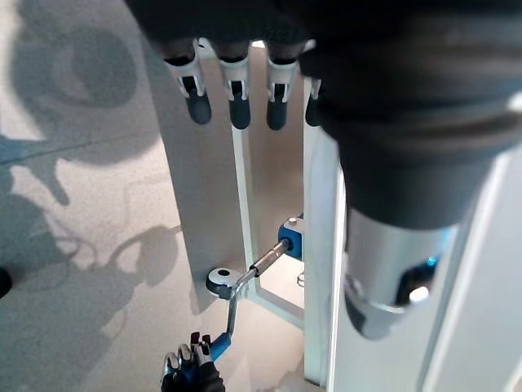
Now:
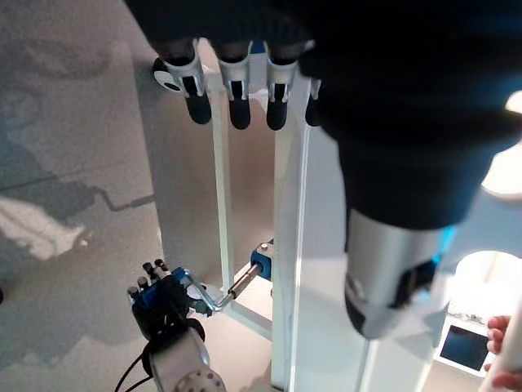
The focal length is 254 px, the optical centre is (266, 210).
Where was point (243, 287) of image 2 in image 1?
[268, 265]
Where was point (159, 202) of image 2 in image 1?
[175, 182]
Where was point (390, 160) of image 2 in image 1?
on the gripper
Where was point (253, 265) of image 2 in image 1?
[280, 241]
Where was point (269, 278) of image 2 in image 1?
[300, 257]
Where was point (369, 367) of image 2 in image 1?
[433, 362]
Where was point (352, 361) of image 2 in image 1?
[410, 355]
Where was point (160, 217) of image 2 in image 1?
[177, 198]
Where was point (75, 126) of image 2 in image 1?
[77, 93]
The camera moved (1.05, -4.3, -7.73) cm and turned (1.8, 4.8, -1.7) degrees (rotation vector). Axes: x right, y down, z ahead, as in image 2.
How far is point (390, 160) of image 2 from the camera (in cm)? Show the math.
In image 1: it moves with the camera, so can't triangulate
Estimated depth ≈ 6.3 cm
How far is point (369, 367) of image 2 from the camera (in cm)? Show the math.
In image 1: (433, 362)
Lens distortion: small
Corrected for the turn = (433, 362) rotated by (-1.8, -4.8, 1.7) degrees = (402, 370)
Parallax in x = 402 - 369 = 33 px
Pixels from centre = 402 - 266 = 136 px
Depth = (focal length * move right - pixels from centre * move ahead) / parallax = (254 * 1.05 - 136 * (-7.73)) / 33 = (266.7 - (-1051.28)) / 33 = 1317.98 / 33 = 39.9 cm
